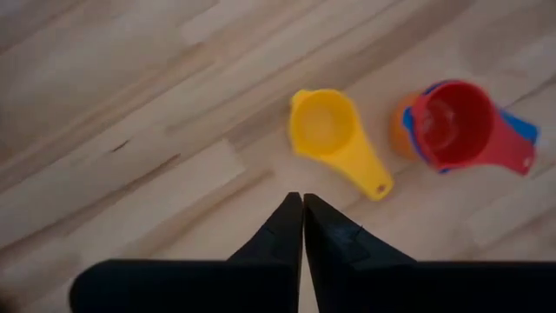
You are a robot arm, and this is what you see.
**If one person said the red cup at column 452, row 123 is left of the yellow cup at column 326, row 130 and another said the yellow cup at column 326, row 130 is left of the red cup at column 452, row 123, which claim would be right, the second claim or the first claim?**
The second claim

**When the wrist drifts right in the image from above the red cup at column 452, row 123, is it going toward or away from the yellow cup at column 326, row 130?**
Away from

